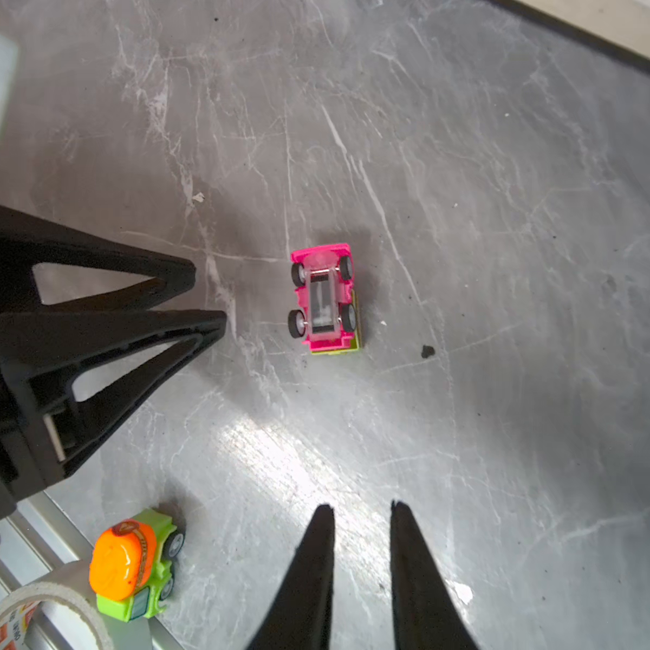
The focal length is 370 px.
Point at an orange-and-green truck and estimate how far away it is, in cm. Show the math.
Position in the image: (140, 545)
Edges: (93, 555), (173, 573)
Span in pixels = √((173 - 93)² + (573 - 555)²) = 82 px
Real span ≈ 4.2 cm
Distance from the camera = focal length · real span / span in pixels = 370 · 4.2 / 82 = 19.0 cm
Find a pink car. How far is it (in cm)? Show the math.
Position in the image: (324, 321)
Edges: (315, 247), (326, 352)
Span in pixels = √((326 - 315)² + (352 - 247)²) = 106 px
Real span ≈ 4.8 cm
Distance from the camera = focal length · real span / span in pixels = 370 · 4.8 / 106 = 16.8 cm
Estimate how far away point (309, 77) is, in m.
0.219
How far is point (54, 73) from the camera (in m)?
0.259
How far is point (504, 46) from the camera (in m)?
0.198
